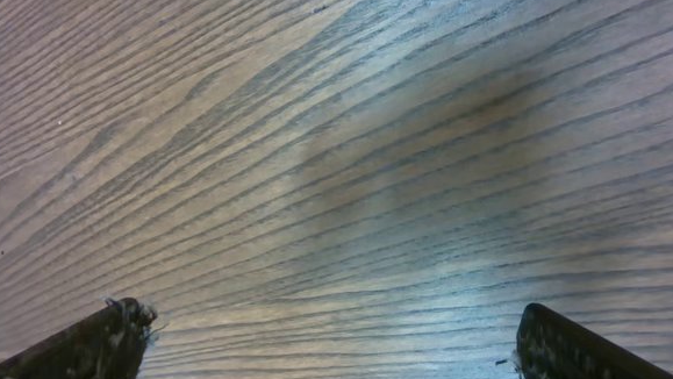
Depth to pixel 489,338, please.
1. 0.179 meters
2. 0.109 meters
1
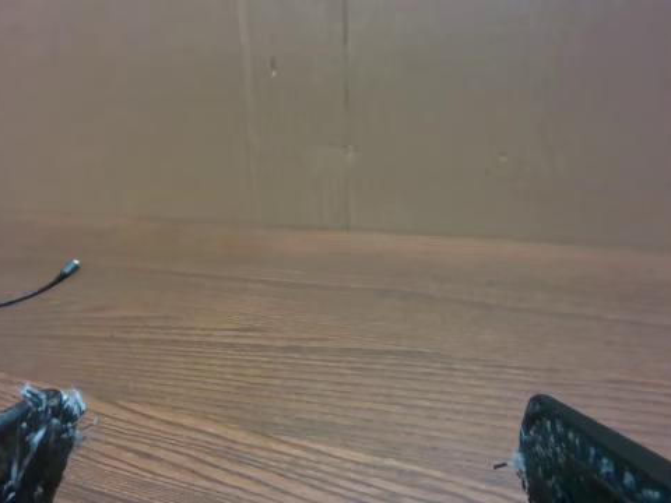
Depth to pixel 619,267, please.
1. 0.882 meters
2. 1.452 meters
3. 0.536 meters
3
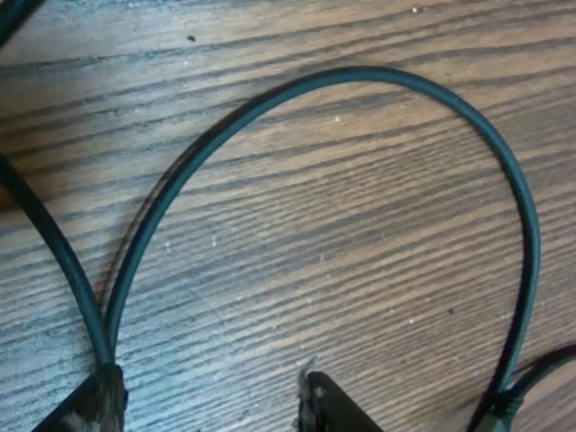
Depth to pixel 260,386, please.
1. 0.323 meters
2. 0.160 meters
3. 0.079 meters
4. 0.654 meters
2
